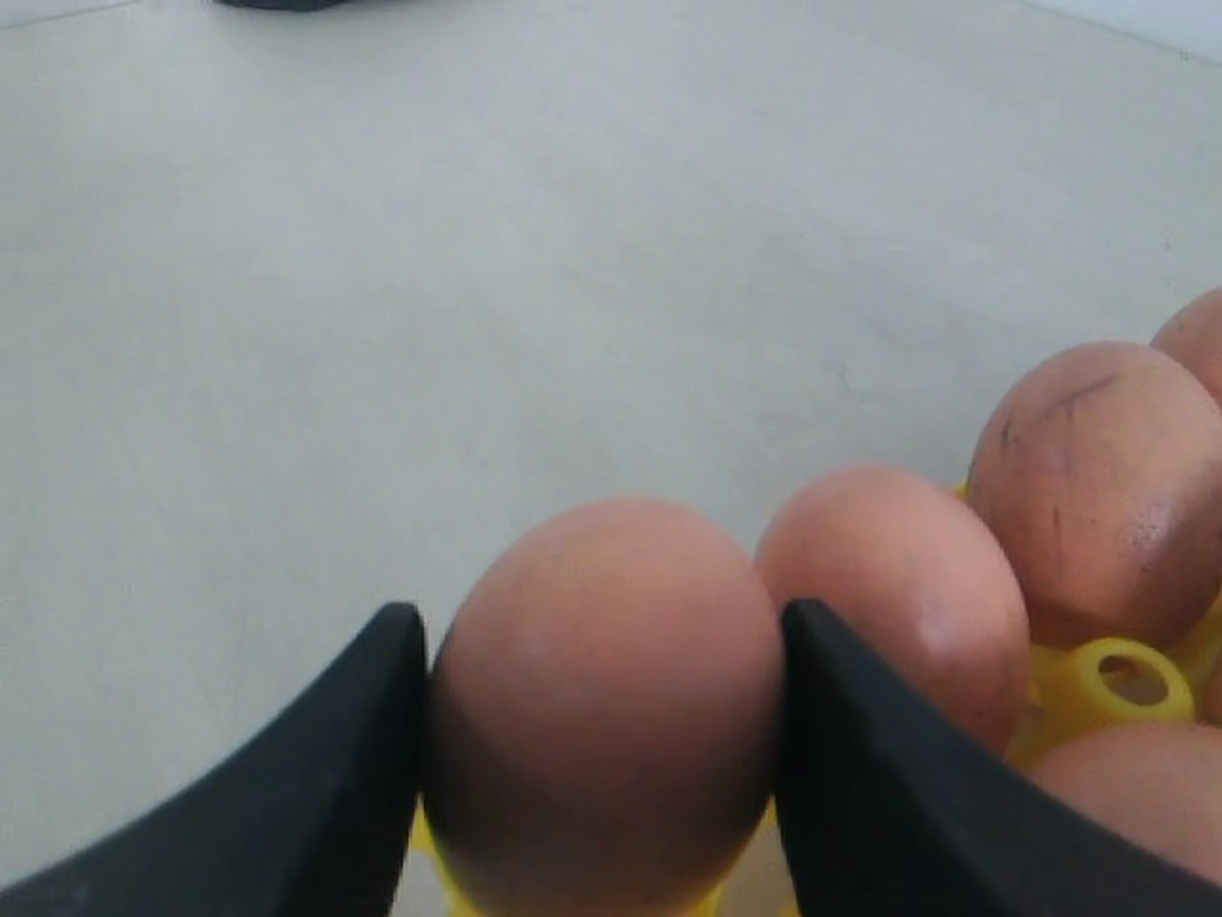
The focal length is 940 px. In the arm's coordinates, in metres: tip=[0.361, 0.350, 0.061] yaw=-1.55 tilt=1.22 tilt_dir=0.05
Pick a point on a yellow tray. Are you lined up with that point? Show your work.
Yellow tray: at (1127, 673)
Where the gripper would land if lowered straight down: (603, 669)
Gap right in the picture ≈ 0.078 m
Gap up in the picture ≈ 0.012 m
Picture right, in the arm's axes = (cos(yaw), sin(yaw)) = (cos(-1.55), sin(-1.55)) = (0.021, -1.000)
Picture up, in the arm's axes = (-sin(yaw), cos(yaw)) = (1.000, 0.021)
Move = gap right · picture right + gap up · picture up = 0.078 · (0.021, -1.000) + 0.012 · (1.000, 0.021) = (0.014, -0.078) m
Target = tip + move = (0.361, 0.350) + (0.014, -0.078) = (0.375, 0.272) m
Distance to move = √(0.014² + (-0.078)²) = 0.079 m
Lined up (within 0.02 m)? 0.079 ≥ 0.02, so no
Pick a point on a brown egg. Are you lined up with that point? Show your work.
Brown egg: at (602, 726)
Where the gripper would land if lowered straight down: (603, 669)
Gap right in the picture ≈ 0.001 m
Gap up in the picture ≈ -0.020 m
Picture right, in the arm's axes = (cos(yaw), sin(yaw)) = (cos(-1.55), sin(-1.55)) = (0.021, -1.000)
Picture up, in the arm's axes = (-sin(yaw), cos(yaw)) = (1.000, 0.021)
Move = gap right · picture right + gap up · picture up = 0.001 · (0.021, -1.000) + (-0.020) · (1.000, 0.021) = (-0.020, -0.001) m
Target = tip + move = (0.361, 0.350) + (-0.020, -0.001) = (0.341, 0.349) m
Distance to move = √((-0.020)² + (-0.001)²) = 0.02002 m
Lined up (within 0.02 m)? 0.02002 ≥ 0.02, so no
